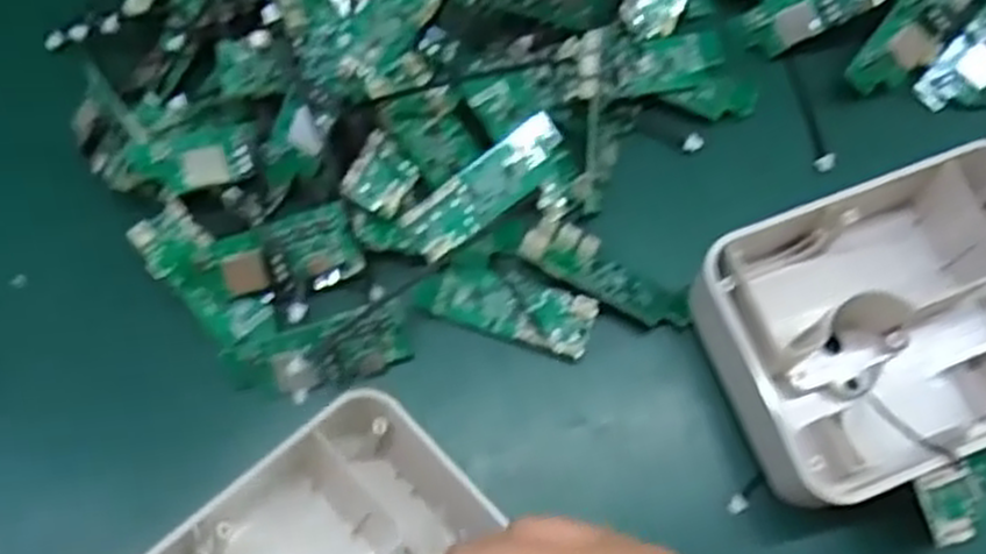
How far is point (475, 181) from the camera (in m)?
0.36
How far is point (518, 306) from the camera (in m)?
0.35
